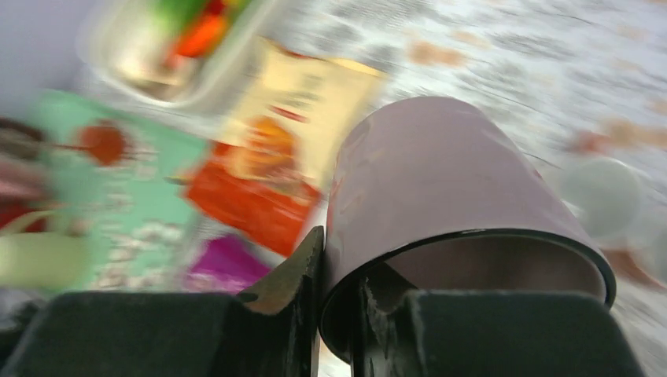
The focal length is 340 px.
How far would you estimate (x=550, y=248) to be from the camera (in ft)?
0.386

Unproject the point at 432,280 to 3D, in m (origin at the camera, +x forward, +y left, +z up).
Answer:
(0.154, -0.043, -0.040)

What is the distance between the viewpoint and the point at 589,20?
43.2cm

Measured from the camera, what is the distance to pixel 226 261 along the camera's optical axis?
40.1 cm

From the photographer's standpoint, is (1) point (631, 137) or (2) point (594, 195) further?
(1) point (631, 137)

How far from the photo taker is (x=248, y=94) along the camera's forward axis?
51.6 centimetres

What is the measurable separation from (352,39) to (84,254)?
531 mm

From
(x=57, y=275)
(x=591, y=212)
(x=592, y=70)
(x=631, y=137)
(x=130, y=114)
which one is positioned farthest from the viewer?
(x=130, y=114)

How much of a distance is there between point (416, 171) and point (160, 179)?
20.66 inches

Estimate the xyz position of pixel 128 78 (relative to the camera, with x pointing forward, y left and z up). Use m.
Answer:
(0.528, 0.326, 0.178)

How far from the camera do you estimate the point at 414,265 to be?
157 millimetres

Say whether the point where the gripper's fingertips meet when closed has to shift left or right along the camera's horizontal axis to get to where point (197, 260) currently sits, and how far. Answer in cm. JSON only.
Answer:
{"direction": "left", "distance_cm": 16.6}

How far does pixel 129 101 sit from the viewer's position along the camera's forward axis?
1.976 ft

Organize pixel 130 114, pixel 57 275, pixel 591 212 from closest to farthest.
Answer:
pixel 591 212
pixel 57 275
pixel 130 114

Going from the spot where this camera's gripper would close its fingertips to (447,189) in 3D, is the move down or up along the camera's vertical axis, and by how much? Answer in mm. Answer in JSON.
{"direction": "up", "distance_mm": 19}

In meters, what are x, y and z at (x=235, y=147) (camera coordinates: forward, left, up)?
(0.479, 0.143, 0.064)

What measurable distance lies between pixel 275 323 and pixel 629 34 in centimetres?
56.5

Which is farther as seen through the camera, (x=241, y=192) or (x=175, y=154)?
(x=175, y=154)

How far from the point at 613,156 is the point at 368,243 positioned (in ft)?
1.395

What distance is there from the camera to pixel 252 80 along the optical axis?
1.728 ft

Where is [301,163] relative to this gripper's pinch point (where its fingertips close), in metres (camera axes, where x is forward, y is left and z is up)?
(0.304, 0.046, 0.056)

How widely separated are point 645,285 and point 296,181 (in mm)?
402

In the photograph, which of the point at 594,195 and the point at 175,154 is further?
the point at 175,154

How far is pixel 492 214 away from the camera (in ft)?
0.284

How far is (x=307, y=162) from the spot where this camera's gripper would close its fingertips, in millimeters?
311

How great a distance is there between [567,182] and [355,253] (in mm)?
308

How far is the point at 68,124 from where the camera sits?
623mm
